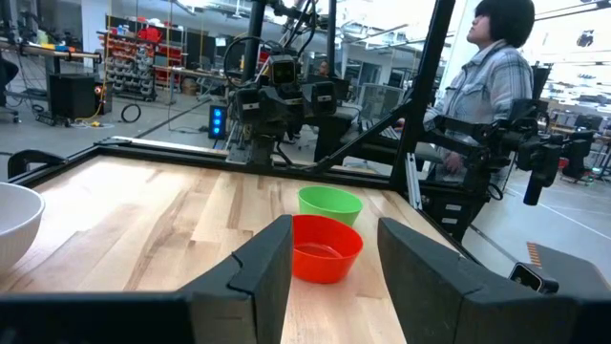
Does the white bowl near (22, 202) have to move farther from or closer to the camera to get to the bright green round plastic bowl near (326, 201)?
farther

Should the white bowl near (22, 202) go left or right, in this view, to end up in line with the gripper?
right

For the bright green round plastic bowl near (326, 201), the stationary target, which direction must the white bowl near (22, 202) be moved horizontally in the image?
right

